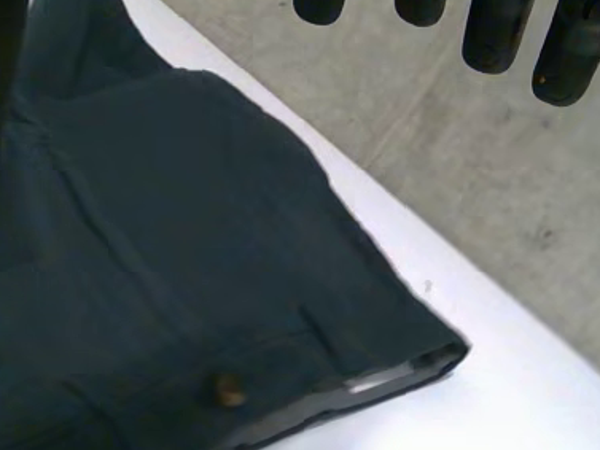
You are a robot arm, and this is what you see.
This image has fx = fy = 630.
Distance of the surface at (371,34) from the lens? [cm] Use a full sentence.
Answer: The surface at (371,34) appears at a camera distance of 73.3 cm.
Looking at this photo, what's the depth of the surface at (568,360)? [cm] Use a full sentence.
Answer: The surface at (568,360) appears at a camera distance of 64.2 cm.
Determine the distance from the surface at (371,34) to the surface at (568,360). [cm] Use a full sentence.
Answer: Measured in 3D, the distance from the surface at (371,34) to the surface at (568,360) is 42.0 cm.
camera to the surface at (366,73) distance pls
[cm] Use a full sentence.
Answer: The camera is separated from the surface at (366,73) by 74.2 cm.
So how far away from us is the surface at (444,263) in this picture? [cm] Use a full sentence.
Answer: Measured from the camera, the surface at (444,263) is 67.0 cm away.
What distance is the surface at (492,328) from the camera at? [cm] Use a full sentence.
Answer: The image puts the surface at (492,328) at a depth of 61.9 cm.
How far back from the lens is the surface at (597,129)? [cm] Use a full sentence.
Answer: In this image, the depth of the surface at (597,129) is roughly 62.8 cm.
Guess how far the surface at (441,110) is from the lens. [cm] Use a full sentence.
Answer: The depth of the surface at (441,110) is 70.3 cm.
